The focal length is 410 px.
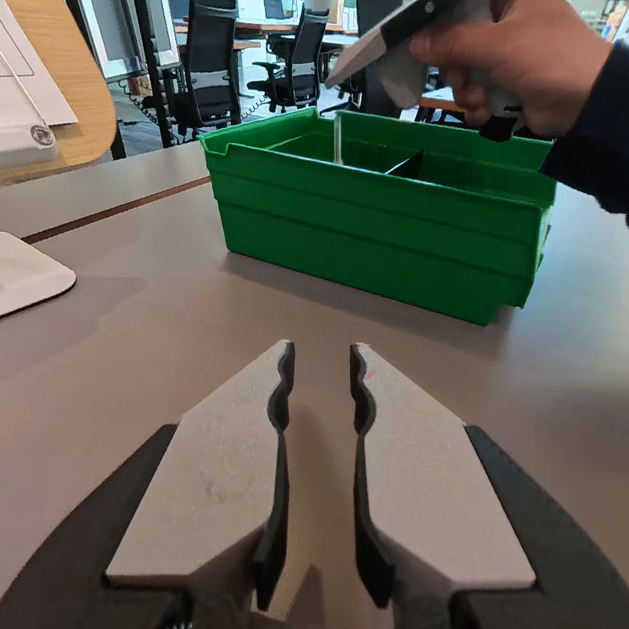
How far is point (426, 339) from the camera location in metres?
0.322

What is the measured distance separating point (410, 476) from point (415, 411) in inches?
0.87

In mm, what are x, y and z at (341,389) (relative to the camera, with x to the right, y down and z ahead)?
(18, 52, 268)

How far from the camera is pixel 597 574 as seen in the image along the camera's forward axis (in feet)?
0.187

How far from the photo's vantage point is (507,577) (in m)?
0.057

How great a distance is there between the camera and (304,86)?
3.969m

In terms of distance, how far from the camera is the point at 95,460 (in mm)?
213

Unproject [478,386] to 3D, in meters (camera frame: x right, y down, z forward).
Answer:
(0.114, 0.052, 0.276)

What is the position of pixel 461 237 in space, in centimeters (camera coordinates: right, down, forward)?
(10.7, -5.2, 30.8)

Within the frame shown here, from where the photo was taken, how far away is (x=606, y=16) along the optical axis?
5.618 metres

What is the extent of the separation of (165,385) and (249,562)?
0.719 feet

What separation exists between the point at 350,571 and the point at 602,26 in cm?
721.9

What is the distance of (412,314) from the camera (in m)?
0.351

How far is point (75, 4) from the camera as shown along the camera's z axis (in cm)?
73.1

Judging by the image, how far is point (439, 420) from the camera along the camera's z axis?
0.092 metres
